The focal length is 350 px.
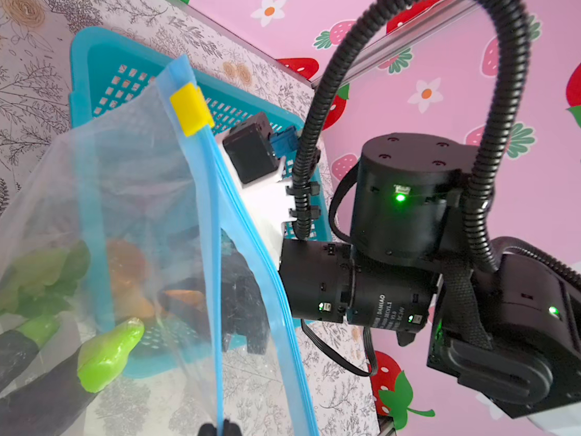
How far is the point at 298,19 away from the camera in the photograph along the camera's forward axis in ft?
2.25

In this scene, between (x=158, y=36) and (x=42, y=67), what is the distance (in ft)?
0.62

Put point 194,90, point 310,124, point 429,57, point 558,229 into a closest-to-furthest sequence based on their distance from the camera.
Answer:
point 194,90
point 310,124
point 558,229
point 429,57

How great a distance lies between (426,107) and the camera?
0.79 m

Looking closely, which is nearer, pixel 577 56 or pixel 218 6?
pixel 218 6

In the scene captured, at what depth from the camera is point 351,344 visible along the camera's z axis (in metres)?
0.72

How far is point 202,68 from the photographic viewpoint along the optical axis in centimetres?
53.6

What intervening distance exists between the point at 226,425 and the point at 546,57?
31.44 inches

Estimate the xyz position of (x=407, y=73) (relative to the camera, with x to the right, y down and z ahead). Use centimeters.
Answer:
(22.9, -27.8, 81.1)

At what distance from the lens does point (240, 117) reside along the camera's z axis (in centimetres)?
44.3

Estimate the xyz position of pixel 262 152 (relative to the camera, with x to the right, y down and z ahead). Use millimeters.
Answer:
(-19, -37, 220)

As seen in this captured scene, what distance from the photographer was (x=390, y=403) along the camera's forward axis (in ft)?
2.58

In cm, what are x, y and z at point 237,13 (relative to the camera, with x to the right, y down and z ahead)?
(-10.0, -33.2, 62.7)

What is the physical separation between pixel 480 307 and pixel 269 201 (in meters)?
0.14

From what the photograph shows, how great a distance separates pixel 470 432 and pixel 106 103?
80.1 centimetres

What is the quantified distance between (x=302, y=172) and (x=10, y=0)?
345 millimetres

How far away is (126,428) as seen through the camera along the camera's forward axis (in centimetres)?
29.9

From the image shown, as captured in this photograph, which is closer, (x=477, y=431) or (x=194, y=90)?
(x=194, y=90)

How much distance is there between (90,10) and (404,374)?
2.666ft

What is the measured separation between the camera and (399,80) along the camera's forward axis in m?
0.82

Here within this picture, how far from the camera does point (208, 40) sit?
56.8 centimetres

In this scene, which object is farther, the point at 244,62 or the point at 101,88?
the point at 244,62

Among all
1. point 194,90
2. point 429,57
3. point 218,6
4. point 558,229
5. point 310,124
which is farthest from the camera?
point 429,57
